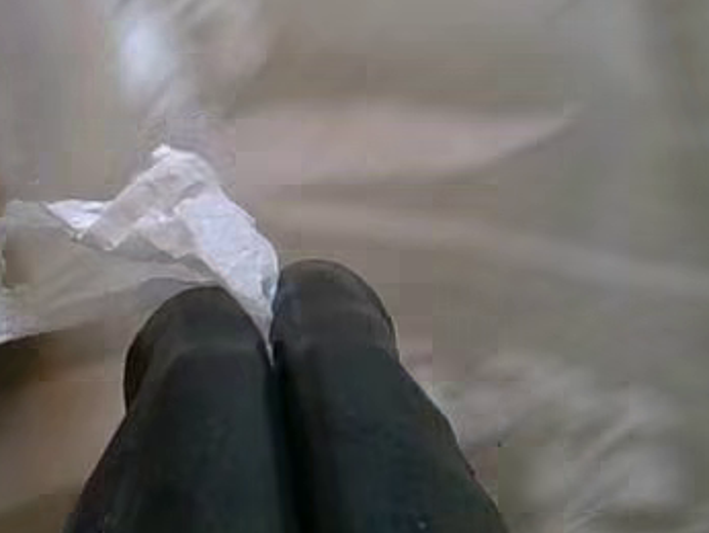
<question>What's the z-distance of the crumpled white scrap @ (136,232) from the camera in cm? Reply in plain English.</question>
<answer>Looks like 11.1 centimeters.</answer>
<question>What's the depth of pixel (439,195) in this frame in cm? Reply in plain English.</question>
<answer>About 16.2 centimeters from the camera.</answer>
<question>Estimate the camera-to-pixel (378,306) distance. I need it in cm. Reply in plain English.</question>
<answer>Somewhere near 8.8 centimeters.</answer>
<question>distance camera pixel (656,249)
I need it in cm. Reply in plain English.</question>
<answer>It's 17.2 centimeters away.</answer>
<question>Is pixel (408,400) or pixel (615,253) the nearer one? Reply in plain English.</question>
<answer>The closer one is pixel (408,400).</answer>
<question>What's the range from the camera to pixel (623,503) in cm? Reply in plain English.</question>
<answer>Depth: 16.9 centimeters.</answer>
